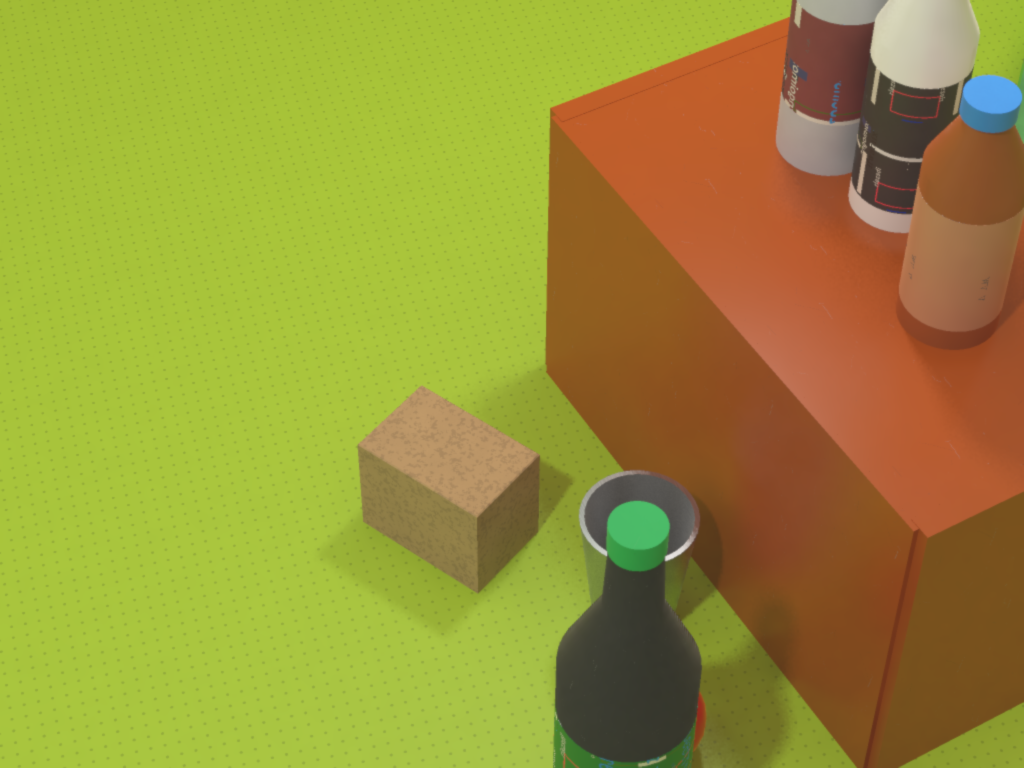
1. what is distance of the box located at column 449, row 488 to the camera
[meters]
Around 1.41 m
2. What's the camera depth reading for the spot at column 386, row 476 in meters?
Around 1.43 m
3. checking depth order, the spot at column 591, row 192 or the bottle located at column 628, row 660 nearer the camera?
The bottle located at column 628, row 660
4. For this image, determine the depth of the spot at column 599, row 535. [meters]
Around 1.41 m
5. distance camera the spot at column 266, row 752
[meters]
Around 1.37 m
